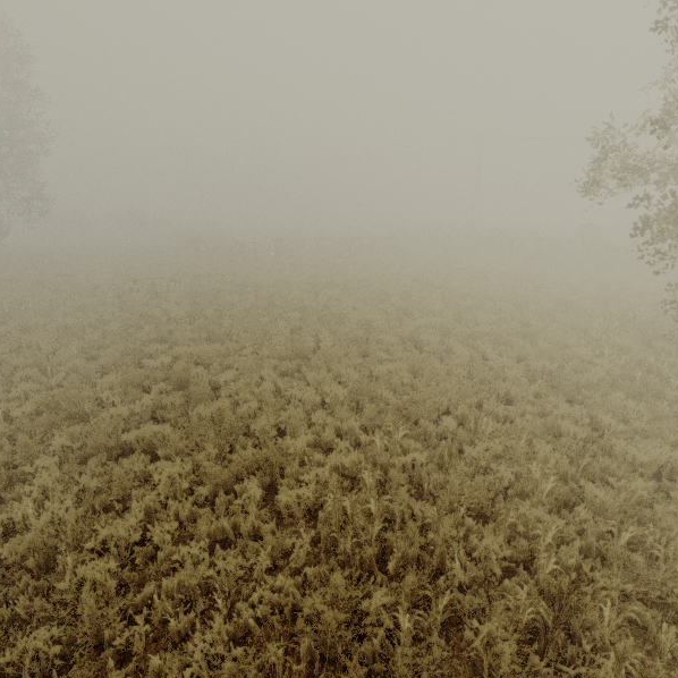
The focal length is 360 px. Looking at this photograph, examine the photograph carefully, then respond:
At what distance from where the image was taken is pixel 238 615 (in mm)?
4450

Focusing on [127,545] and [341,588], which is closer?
[341,588]

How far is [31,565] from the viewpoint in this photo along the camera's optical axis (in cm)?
489

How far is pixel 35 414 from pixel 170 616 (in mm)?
6845

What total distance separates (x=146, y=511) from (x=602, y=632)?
6.27 meters

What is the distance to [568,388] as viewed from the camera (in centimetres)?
912

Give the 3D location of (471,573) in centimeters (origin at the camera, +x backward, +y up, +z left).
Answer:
(-470, -308, -174)

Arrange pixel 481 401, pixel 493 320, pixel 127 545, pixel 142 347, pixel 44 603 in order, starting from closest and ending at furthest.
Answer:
pixel 44 603, pixel 127 545, pixel 481 401, pixel 142 347, pixel 493 320

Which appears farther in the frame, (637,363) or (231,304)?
(231,304)

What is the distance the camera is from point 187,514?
18.6 feet

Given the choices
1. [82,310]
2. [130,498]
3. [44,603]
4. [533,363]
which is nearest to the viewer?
[44,603]

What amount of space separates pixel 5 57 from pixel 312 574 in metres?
33.7

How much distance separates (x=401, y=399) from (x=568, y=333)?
8.78 m

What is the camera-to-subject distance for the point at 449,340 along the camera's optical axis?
1205cm

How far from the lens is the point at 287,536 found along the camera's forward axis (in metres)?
4.99

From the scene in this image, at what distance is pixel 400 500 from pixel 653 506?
12.7ft

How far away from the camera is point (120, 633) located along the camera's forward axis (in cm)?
413

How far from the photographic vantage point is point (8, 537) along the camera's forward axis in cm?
558

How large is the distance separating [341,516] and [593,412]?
6.30m

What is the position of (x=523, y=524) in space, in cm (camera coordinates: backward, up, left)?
(-524, -271, -269)

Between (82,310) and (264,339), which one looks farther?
(82,310)

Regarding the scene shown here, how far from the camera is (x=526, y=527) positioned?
534cm

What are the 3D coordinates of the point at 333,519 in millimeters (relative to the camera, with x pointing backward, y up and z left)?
(-5501, -2773, 75)
